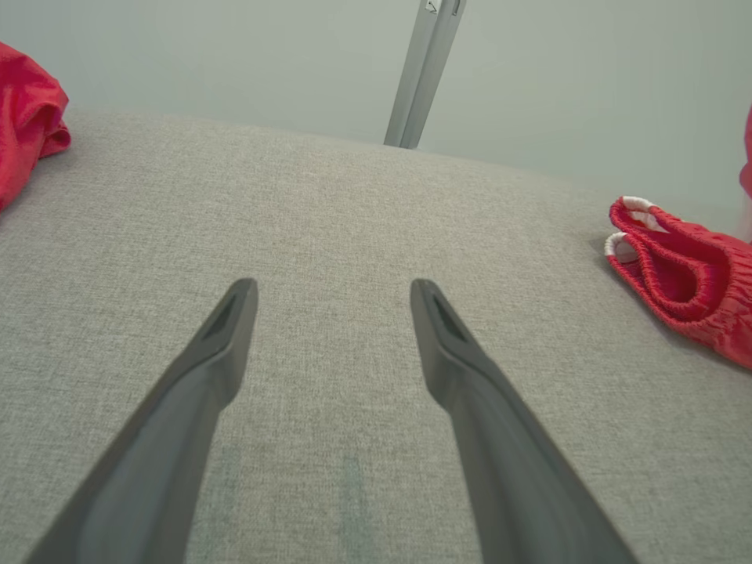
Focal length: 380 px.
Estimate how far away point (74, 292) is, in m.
0.189
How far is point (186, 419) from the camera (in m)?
0.066
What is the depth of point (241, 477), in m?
0.142
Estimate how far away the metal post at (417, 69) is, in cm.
69.2
